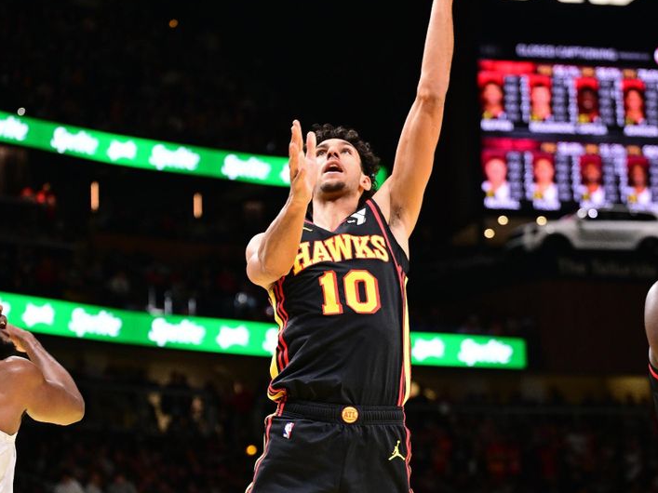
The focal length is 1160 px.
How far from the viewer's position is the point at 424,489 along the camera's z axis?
1881 cm

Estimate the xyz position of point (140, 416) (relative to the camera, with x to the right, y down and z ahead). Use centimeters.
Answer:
(-320, 287, 1961)

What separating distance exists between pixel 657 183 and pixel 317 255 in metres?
14.8

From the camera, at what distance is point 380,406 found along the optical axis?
4.53 meters

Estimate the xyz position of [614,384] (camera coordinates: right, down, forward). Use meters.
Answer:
(6.33, 3.06, 25.76)

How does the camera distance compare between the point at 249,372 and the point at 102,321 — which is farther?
the point at 249,372

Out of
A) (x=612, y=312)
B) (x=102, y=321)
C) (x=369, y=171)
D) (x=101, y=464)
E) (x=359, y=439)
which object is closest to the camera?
(x=359, y=439)

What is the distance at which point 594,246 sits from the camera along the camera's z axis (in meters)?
24.1

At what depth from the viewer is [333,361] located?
4522mm

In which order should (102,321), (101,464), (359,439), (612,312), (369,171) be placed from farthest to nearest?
(612,312) > (102,321) > (101,464) > (369,171) > (359,439)

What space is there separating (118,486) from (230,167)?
377 inches

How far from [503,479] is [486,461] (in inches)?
22.4

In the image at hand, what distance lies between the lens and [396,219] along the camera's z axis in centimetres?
500

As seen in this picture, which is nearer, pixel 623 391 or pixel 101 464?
pixel 101 464

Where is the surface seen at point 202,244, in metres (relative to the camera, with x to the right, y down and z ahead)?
(-2.91, -0.05, 26.71)

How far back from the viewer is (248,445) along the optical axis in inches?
765

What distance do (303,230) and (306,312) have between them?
403 millimetres

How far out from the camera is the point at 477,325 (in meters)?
23.4

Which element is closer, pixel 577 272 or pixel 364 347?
pixel 364 347

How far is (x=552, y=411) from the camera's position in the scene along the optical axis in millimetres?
21634

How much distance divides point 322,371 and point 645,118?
50.9 feet

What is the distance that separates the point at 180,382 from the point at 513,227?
10.4 metres

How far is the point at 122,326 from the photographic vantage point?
20.3 metres
